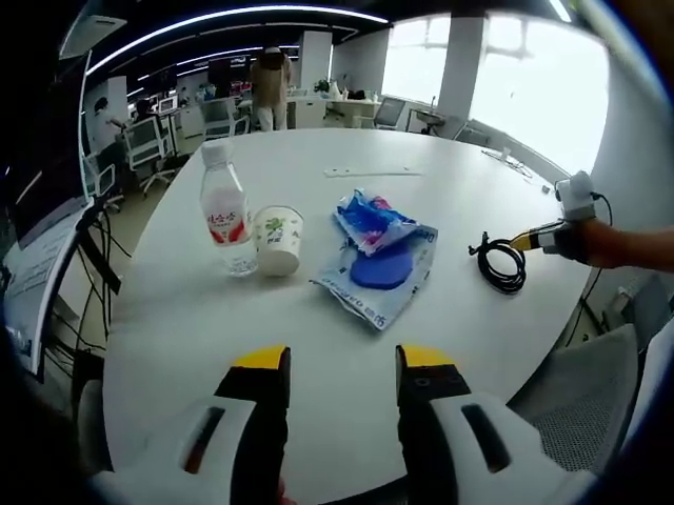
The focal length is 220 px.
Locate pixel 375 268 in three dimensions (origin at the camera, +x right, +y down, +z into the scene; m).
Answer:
(0.043, 0.025, 0.298)

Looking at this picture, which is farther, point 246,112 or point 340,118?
point 340,118

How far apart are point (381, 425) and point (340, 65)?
663.1cm

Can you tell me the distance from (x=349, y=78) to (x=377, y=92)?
151.6 cm

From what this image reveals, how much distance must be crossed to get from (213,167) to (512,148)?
2822 mm

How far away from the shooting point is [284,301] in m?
0.26

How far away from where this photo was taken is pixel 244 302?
0.821 feet

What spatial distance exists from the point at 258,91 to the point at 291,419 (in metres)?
2.81

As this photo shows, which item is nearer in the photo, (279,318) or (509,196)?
(279,318)

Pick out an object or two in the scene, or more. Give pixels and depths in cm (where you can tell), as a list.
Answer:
- flat blue-and-white bag [380,275]: 29.1 cm
- grey mesh chair [585,395]
- person [272,85]: 189.1 cm
- paper cup [278,241]: 25.8 cm
- cable [501,260]
- clear water bottle [226,216]

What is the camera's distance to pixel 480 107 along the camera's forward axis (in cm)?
201.2

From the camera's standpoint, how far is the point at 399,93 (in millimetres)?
3302

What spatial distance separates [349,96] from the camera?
2920 mm

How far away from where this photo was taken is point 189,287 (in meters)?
0.25

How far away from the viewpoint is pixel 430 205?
0.47 metres

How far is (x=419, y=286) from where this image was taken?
29.5 cm

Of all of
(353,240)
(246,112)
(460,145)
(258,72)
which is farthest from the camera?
(246,112)

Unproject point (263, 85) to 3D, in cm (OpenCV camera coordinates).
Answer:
(-89.7, -184.7, 186.6)
